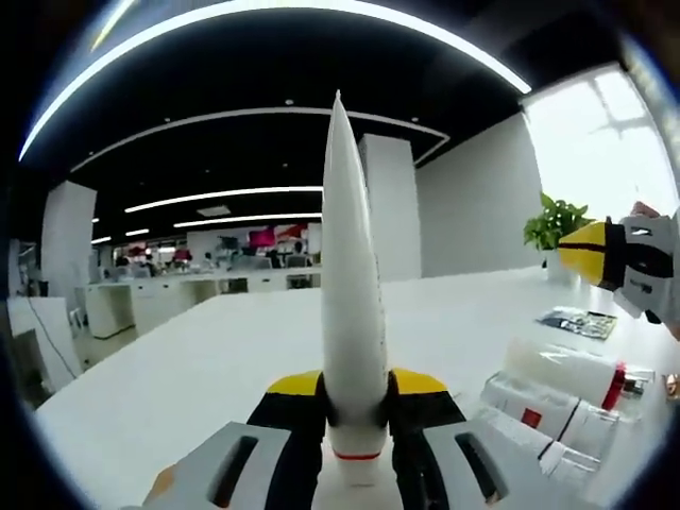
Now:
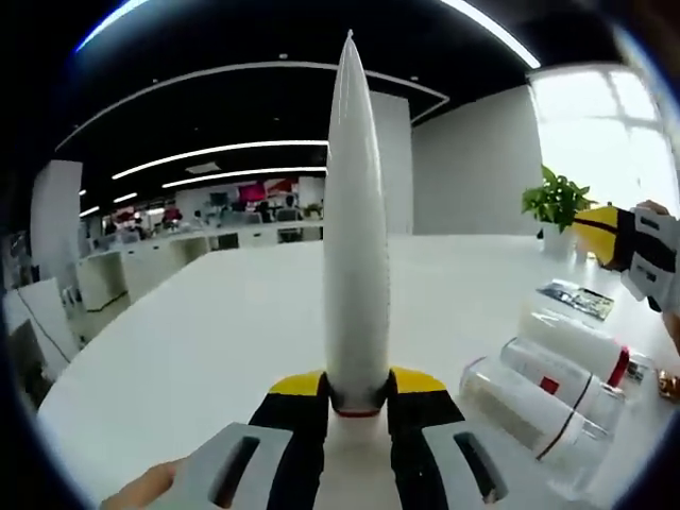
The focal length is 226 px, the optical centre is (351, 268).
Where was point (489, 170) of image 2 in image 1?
[492, 206]
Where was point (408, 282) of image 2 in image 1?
[405, 324]
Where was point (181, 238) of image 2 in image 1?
[190, 279]
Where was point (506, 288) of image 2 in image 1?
[504, 323]
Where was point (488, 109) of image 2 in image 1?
[486, 144]
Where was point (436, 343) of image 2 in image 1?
hidden
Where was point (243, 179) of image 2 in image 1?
[253, 223]
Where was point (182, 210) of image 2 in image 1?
[192, 252]
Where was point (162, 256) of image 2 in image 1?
[171, 295]
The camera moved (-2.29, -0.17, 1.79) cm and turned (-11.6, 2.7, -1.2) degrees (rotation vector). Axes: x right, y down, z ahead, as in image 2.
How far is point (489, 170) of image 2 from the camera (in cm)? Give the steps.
Match in image 1: (492, 206)
Lens distortion: too large to triangulate
Estimated depth: about 230.4 cm
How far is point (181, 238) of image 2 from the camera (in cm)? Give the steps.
Match in image 1: (190, 279)
Lens distortion: too large to triangulate
Estimated depth: about 200.0 cm
